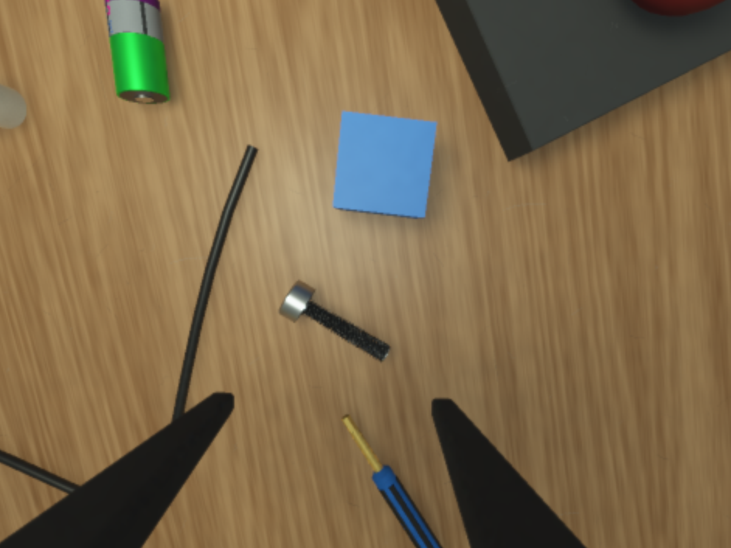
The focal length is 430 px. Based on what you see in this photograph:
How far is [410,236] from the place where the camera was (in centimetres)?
25.8

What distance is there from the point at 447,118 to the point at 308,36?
9.1 cm

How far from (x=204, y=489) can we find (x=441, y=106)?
279 millimetres

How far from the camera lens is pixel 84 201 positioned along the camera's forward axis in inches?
10.18

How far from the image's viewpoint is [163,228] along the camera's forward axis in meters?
0.260

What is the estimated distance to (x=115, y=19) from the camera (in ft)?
0.729

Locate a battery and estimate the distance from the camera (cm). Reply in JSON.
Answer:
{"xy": [137, 45], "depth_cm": 22.4}

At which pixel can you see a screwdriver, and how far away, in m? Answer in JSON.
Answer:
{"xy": [401, 502], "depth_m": 0.263}

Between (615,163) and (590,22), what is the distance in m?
0.082

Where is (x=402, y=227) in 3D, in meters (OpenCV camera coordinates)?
(0.022, -0.028, 0.257)

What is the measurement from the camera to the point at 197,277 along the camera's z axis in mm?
263

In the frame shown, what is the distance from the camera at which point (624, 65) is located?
8.11 inches

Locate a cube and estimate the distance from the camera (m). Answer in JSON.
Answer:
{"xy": [384, 165], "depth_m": 0.209}

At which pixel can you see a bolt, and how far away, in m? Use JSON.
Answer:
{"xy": [354, 334], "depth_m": 0.250}

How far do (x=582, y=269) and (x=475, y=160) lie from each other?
0.092 m

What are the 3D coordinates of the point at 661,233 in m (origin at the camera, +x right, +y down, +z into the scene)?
(0.177, -0.024, 0.255)

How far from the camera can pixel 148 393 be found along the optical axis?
0.892ft

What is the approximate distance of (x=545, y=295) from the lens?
0.855ft

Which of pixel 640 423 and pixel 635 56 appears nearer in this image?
pixel 635 56

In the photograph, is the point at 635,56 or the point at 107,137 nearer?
the point at 635,56
